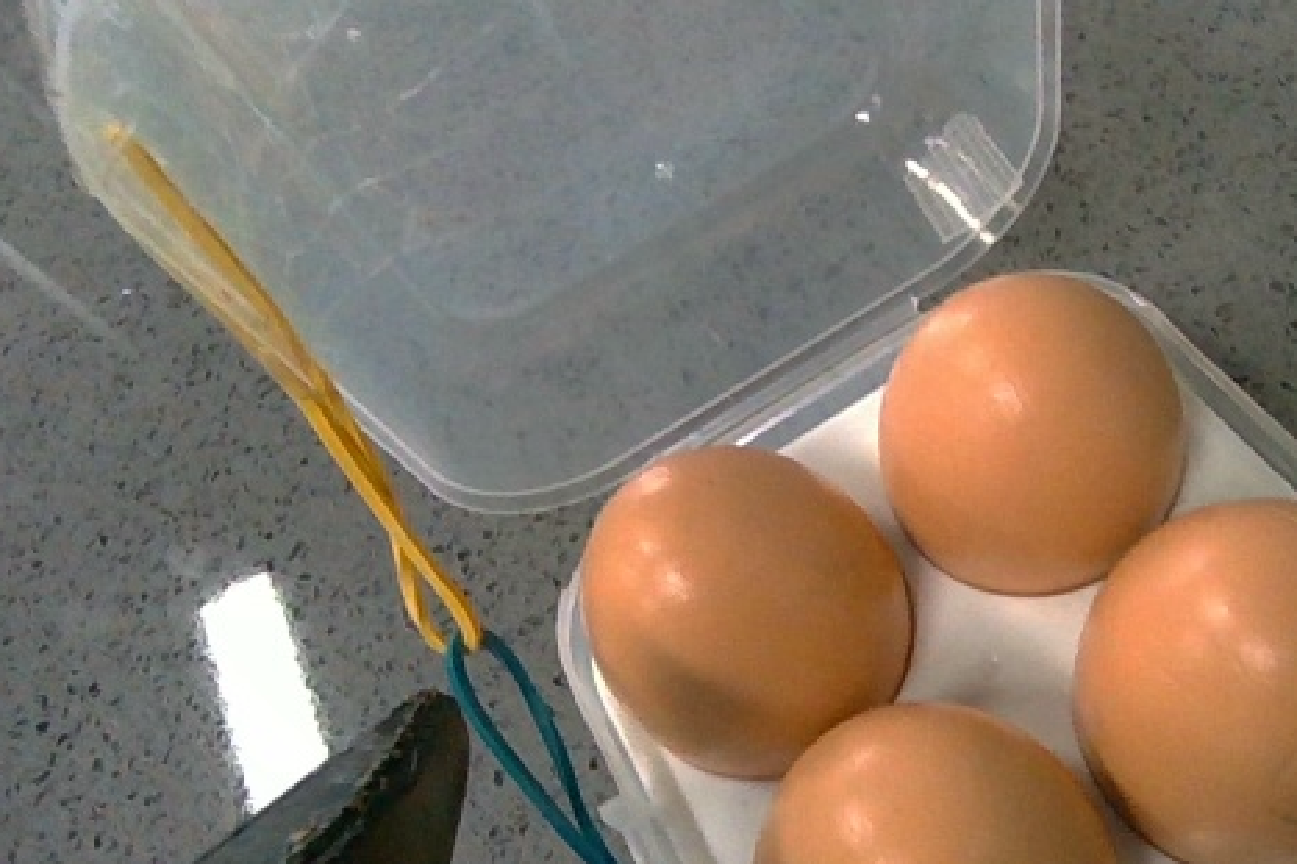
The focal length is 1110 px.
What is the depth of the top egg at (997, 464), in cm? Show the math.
True size ≈ 4.1 cm
Edges: (917, 545), (1139, 323)
Size in pixels = √((1139 − 917)² + (545 − 323)²) = 314 px
Distance from the camera = focal length × true size / size in pixels = 1110 × 4.1 / 314 = 14.5 cm
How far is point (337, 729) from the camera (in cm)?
19.8
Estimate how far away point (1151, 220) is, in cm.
22.0
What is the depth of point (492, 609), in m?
0.20
